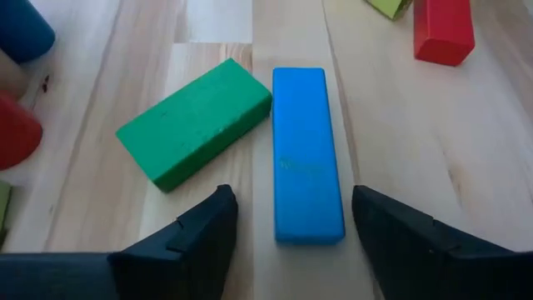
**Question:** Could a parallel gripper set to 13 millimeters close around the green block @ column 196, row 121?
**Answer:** no

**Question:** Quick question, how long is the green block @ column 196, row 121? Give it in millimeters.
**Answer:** around 55 millimeters

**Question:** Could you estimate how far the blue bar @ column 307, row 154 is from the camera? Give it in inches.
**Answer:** around 3.8 inches

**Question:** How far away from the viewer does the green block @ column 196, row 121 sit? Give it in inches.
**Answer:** around 4.0 inches

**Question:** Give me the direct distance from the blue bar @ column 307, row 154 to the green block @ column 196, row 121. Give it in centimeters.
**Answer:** around 4.3 centimeters

